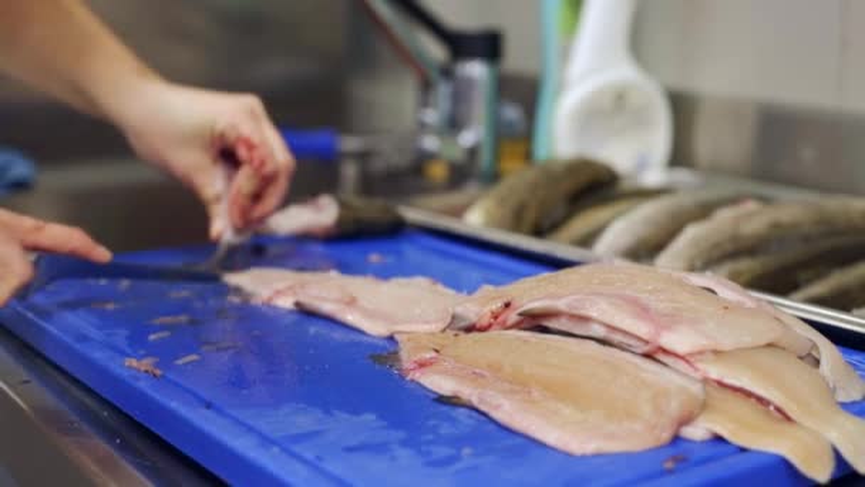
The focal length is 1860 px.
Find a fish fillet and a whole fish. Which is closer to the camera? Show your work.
Fish fillet: pixel (632, 309), depth ≈ 122.1 cm
Whole fish: pixel (659, 222), depth ≈ 160.6 cm
Depths: 122.1 < 160.6
Closer: fish fillet
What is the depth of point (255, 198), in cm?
159.3
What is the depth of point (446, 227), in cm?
166.3
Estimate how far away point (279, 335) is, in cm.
135.2
